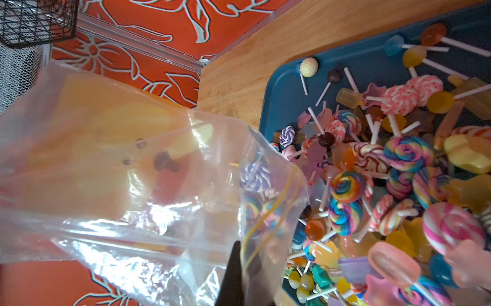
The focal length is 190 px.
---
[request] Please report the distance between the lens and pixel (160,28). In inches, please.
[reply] Its depth is about 18.4 inches.
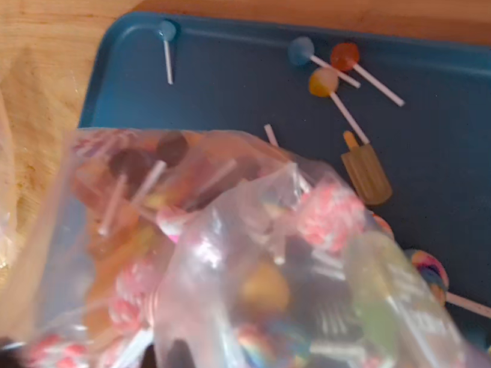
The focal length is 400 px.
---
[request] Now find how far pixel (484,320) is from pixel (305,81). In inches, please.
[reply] ~5.1 inches
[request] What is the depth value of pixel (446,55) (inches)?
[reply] It's roughly 8.0 inches from the lens.
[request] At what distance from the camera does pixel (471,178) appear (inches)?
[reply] Depth: 7.9 inches.
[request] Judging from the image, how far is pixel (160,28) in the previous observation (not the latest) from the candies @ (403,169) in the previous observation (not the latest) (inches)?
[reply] Approximately 22.2 inches.
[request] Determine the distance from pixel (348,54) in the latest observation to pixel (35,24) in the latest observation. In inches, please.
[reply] Best guess: 12.2 inches.
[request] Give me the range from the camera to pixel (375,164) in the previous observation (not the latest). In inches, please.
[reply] Pixel (375,164) in the previous observation (not the latest) sits about 5.5 inches away.
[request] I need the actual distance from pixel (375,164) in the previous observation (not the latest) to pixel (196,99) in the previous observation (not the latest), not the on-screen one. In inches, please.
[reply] ~24.3 inches
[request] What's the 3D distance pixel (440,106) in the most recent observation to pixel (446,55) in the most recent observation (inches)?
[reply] roughly 0.9 inches
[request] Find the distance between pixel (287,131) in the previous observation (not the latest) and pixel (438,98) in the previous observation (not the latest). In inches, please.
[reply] 5.6 inches
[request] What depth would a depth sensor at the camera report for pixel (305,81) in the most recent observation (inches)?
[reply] I'd say 9.2 inches.
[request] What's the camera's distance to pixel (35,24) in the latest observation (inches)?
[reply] The camera is 14.2 inches from pixel (35,24) in the latest observation.
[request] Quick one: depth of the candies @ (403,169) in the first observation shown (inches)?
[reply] Looks like 4.9 inches.
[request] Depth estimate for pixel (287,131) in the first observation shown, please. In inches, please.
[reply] I'd estimate 9.8 inches.
